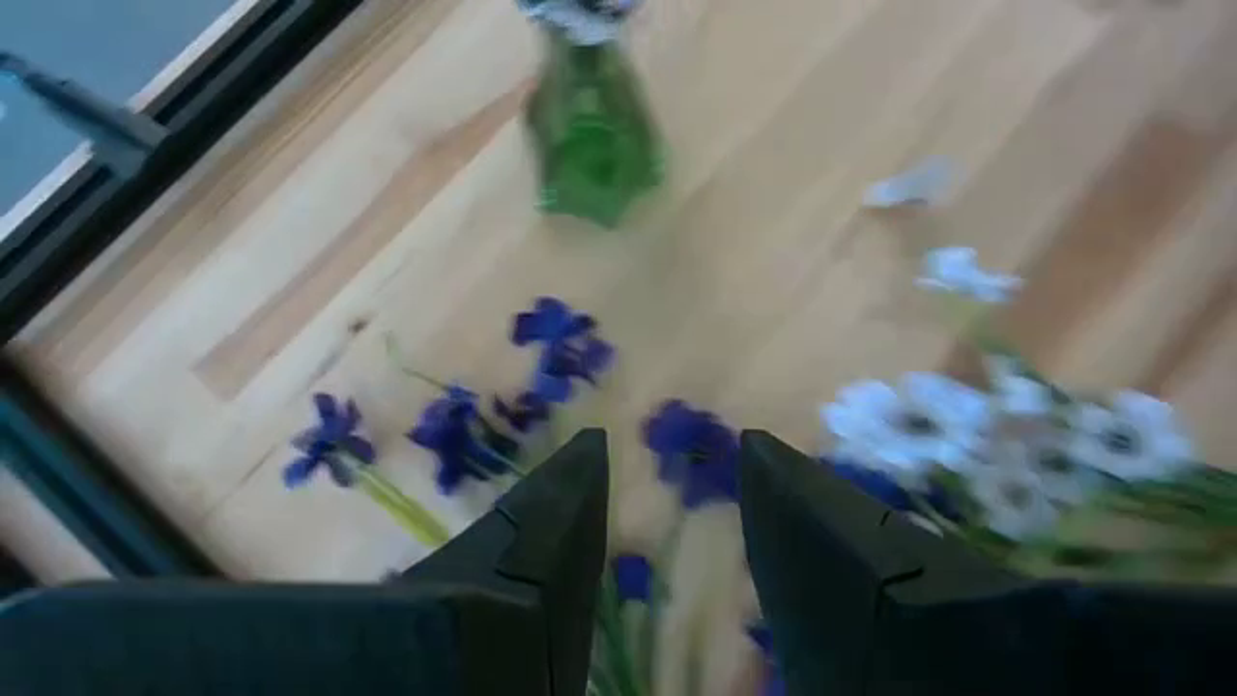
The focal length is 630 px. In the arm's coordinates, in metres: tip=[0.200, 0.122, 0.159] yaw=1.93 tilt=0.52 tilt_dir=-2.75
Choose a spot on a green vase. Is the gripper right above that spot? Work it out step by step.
Green vase: at (588, 144)
Where the gripper would land: (654, 462)
Error right in the picture ≈ -0.029 m
Error up in the picture ≈ 0.137 m
Picture right, in the arm's axes = (cos(yaw), sin(yaw)) = (cos(1.93), sin(1.93)) = (-0.352, 0.936)
Picture up, in the arm's axes = (-sin(yaw), cos(yaw)) = (-0.936, -0.352)
Move = error right × picture right + error up × picture up = -0.029 × (-0.352, 0.936) + 0.137 × (-0.936, -0.352) = (-0.118, -0.075) m
Goal = tip + move = (0.200, 0.122) + (-0.118, -0.075) = (0.082, 0.047) m
Length of the move = √((-0.118)² + (-0.075)²) = 0.140 m
Lined up (within 0.02 m)? 0.140 ≥ 0.02, so no
